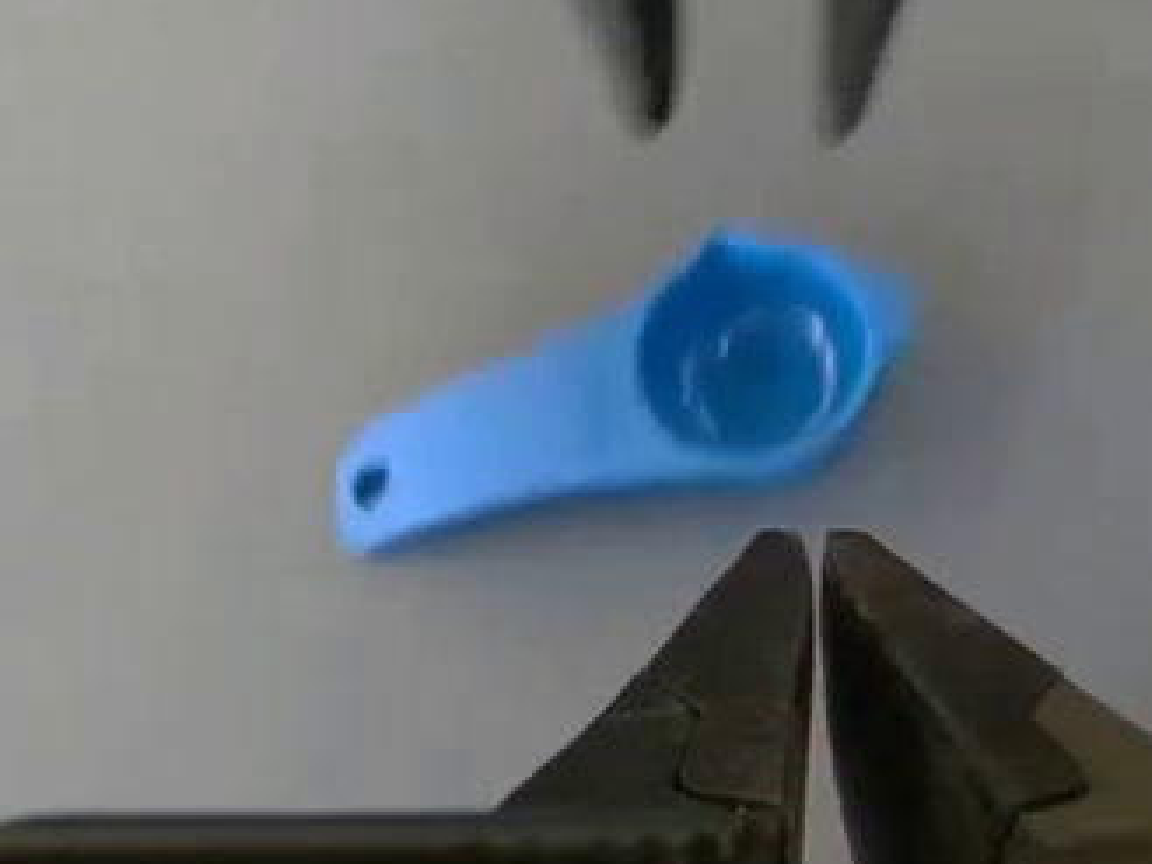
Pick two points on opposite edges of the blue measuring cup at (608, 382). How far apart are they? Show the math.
Actual size ≈ 12.5 cm
Opposite edges: (360, 427), (901, 331)
Size in pixels = √((901 − 360)² + (427 − 331)²) = 549 px
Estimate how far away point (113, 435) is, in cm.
27.7
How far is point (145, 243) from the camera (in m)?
0.30
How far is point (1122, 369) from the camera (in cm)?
23.8
